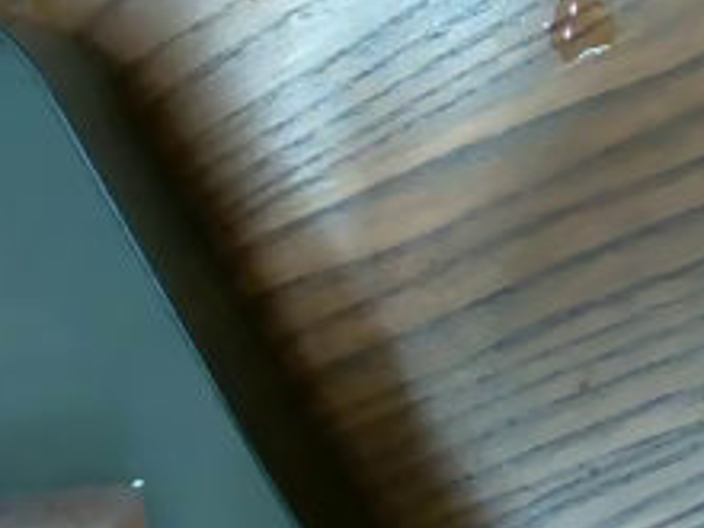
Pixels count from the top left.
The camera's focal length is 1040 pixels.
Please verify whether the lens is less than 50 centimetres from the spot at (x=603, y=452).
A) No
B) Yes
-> B) Yes
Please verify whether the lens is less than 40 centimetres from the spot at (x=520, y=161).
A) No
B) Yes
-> B) Yes
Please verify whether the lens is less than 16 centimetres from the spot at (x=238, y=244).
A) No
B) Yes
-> A) No
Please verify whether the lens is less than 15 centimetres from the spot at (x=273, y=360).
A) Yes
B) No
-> B) No
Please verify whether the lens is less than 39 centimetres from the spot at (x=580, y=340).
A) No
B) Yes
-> B) Yes
